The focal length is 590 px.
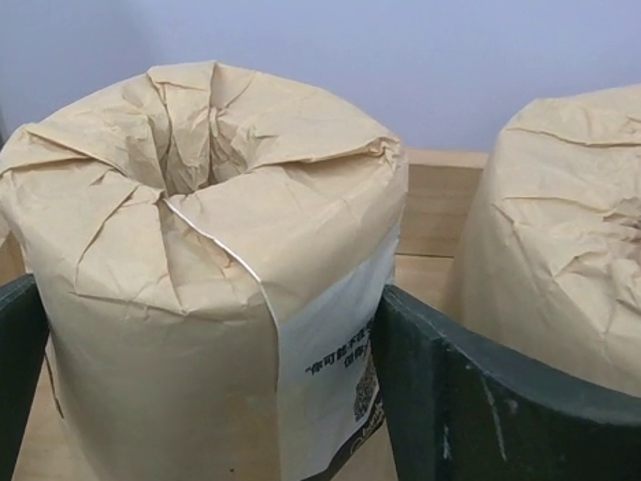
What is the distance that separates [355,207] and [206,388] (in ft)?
0.144

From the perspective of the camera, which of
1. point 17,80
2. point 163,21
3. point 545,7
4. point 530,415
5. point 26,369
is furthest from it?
point 17,80

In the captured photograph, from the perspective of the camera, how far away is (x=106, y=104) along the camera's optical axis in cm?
13.6

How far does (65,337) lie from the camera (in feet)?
0.361

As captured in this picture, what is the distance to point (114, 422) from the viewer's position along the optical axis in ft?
0.388

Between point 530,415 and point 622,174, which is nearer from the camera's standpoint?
point 530,415

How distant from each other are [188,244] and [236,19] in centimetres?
48.7

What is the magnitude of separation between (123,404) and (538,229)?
0.299 ft

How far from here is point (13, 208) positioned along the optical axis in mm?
108

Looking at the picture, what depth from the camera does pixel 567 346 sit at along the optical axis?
0.122 m

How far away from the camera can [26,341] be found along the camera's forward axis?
0.413 feet

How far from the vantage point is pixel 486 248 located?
5.61 inches

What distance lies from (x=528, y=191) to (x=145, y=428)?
0.097 m

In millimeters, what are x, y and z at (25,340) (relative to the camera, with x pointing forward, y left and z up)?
(125, 67, -23)

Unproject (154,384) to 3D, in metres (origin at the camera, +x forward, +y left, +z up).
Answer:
(0.106, 0.031, -0.027)

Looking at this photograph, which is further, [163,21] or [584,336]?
[163,21]

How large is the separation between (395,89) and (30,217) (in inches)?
17.32

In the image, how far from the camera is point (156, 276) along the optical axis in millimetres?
96

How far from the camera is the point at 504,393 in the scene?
3.25 inches

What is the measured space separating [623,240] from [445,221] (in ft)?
0.484

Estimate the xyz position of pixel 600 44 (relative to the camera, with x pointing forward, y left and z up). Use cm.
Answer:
(42.6, -18.7, 13.4)

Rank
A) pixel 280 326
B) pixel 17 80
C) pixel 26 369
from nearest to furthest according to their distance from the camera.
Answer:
pixel 280 326, pixel 26 369, pixel 17 80

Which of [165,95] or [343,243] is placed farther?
[165,95]
